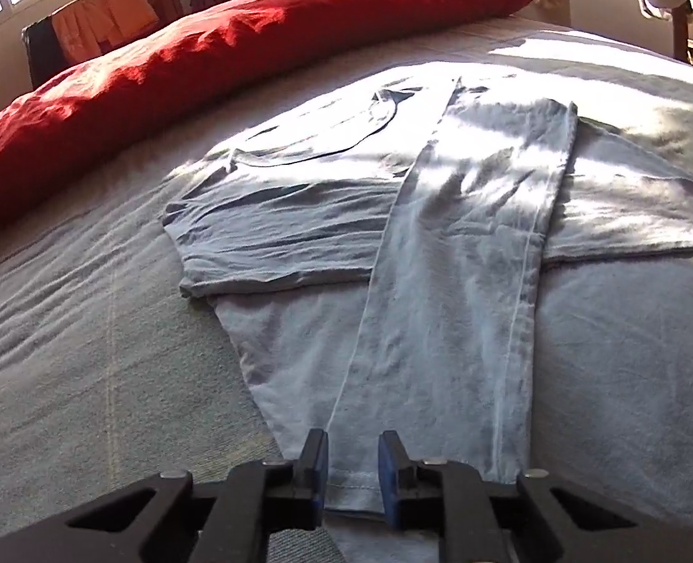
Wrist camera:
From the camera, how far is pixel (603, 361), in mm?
Pixel (603, 361) sits about 202 millimetres away.

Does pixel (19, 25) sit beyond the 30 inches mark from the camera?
Yes.

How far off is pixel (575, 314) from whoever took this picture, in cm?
23 centimetres from the camera.

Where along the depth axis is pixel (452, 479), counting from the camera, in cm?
Pixel (452, 479) sits about 9 centimetres away.

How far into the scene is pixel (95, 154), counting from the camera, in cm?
I'd estimate 63 centimetres.

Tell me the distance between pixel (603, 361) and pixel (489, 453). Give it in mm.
I'd say 79 millimetres.

